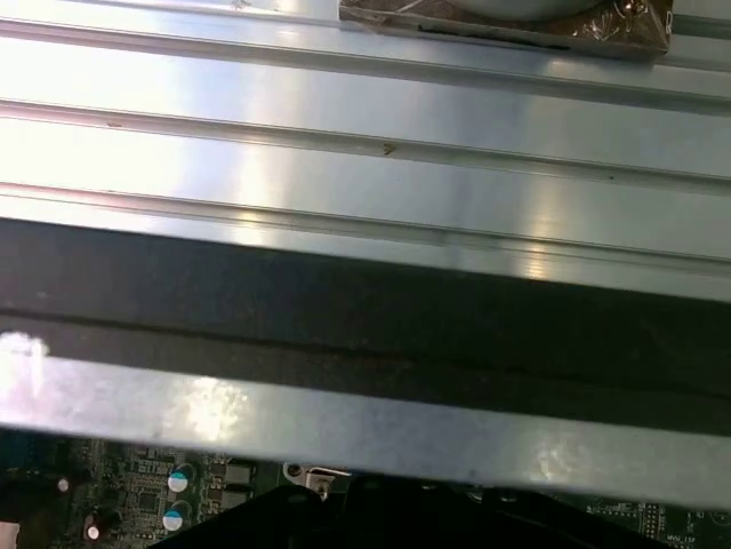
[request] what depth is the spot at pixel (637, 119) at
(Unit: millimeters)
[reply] 227 millimeters
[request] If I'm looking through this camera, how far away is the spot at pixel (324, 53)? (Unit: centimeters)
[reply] 23 centimeters
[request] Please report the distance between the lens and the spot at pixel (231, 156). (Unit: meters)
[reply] 0.22 meters
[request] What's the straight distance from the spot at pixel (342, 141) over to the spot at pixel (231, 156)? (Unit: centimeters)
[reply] 6 centimeters
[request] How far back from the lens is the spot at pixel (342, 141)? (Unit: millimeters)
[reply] 227 millimeters
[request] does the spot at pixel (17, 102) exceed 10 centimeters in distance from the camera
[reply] yes
